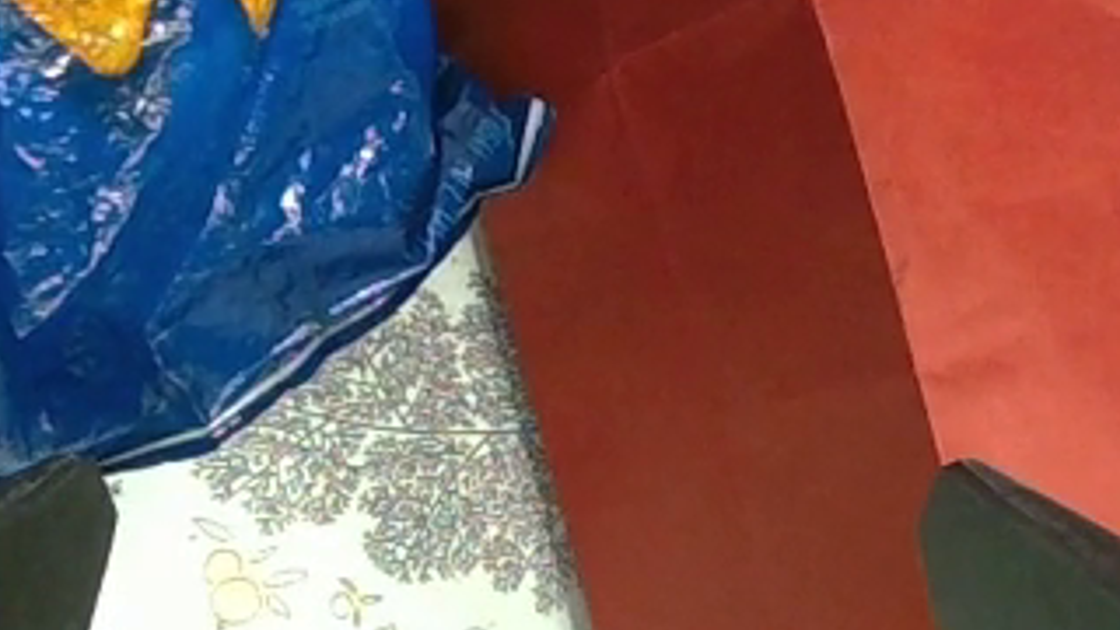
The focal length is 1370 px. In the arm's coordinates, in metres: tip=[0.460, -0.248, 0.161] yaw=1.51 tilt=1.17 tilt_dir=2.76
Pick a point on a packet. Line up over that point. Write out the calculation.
Packet: at (82, 19)
Where the gripper would land: (73, 521)
Offset right in the picture ≈ -0.017 m
Offset up in the picture ≈ 0.087 m
Picture right, in the arm's axes = (cos(yaw), sin(yaw)) = (cos(1.51), sin(1.51)) = (0.061, 0.998)
Picture up, in the arm's axes = (-sin(yaw), cos(yaw)) = (-0.998, 0.061)
Move = offset right · picture right + offset up · picture up = -0.017 · (0.061, 0.998) + 0.087 · (-0.998, 0.061) = (-0.088, -0.012) m
New position = tip + move = (0.460, -0.248) + (-0.088, -0.012) = (0.372, -0.260) m
Distance to move = √((-0.088)² + (-0.012)²) = 0.089 m
Lined up already (within 0.02 m)? 0.089 ≥ 0.02, so no
